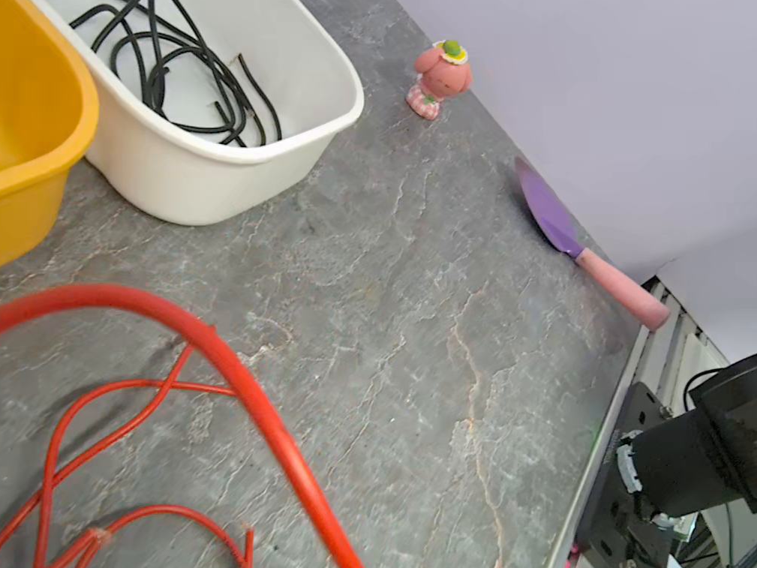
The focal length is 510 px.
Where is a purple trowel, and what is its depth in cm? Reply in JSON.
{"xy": [551, 215], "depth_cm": 52.2}
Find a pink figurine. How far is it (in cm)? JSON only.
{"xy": [446, 77], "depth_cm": 45.4}
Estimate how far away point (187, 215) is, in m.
0.26
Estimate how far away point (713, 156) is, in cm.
54.1
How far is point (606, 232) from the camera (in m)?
0.63
